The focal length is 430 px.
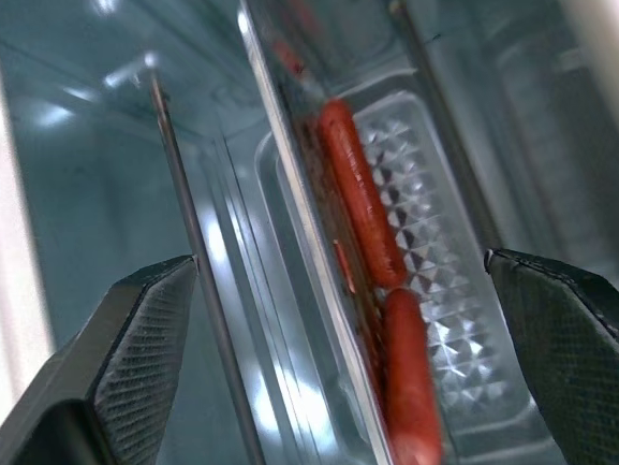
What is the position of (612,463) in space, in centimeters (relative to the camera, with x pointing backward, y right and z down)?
(-6.5, 4.6, 3.5)

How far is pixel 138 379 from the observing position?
6.8 centimetres

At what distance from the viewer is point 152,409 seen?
0.235ft

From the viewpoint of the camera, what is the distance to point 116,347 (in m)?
0.064

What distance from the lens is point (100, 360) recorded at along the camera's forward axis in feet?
0.203

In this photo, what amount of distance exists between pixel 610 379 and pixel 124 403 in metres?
0.074

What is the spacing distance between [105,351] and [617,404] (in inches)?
3.01

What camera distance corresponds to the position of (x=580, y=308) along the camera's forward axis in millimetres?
70

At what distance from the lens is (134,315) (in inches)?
2.71

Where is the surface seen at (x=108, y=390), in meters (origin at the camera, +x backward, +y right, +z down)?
(-0.061, -0.029, 0.023)

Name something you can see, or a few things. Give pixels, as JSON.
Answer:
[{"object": "silver sausage tray", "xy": [448, 329]}]

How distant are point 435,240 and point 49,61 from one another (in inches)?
10.09

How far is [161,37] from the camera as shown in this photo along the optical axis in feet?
0.653

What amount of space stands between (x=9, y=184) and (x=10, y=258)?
0.077ft

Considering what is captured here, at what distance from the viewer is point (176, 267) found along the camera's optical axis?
0.089m
